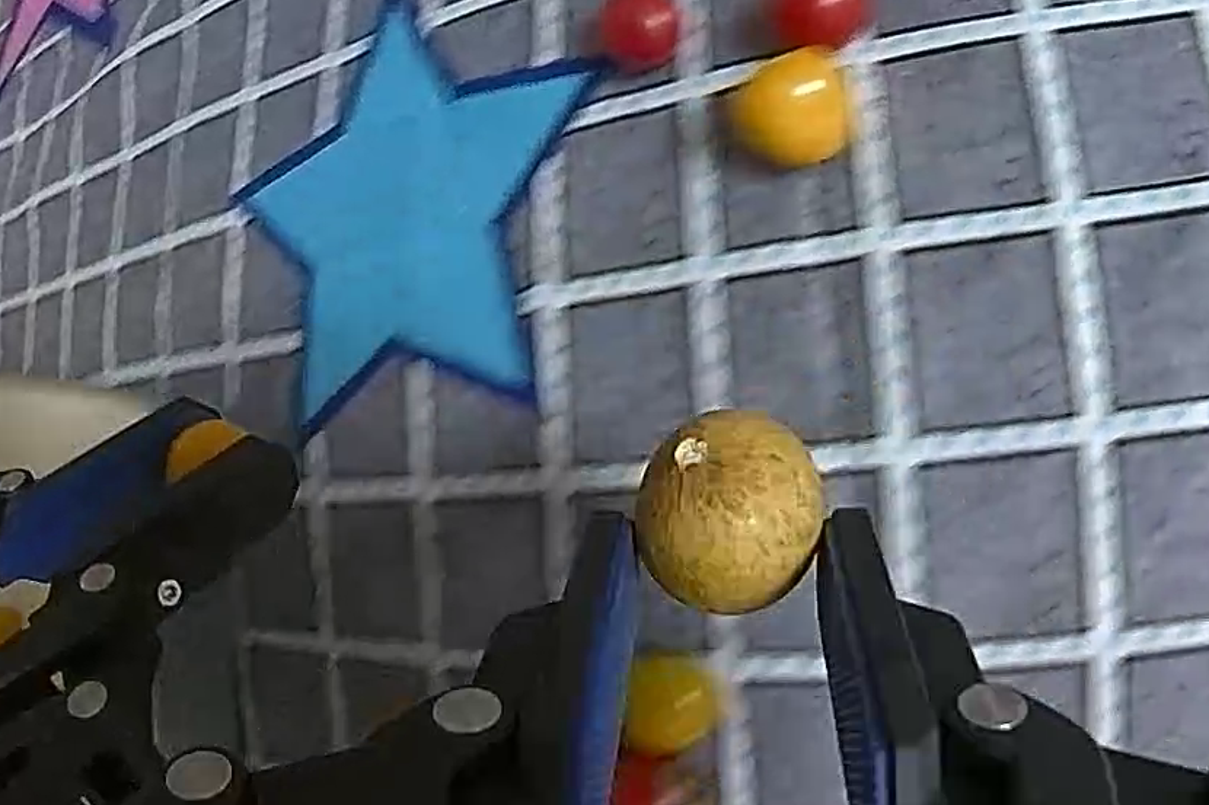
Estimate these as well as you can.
Prompt: Moving straight at a fixed speed, which of the yellow tomato at 791,108 or the brown longan at 729,533 would take the camera fewer seconds to touch?
Response: the brown longan

Prompt: A time-of-flight sensor at the camera times light round trips. Which gives the shorter round trip: the yellow tomato at 791,108 or the brown longan at 729,533?
Response: the brown longan

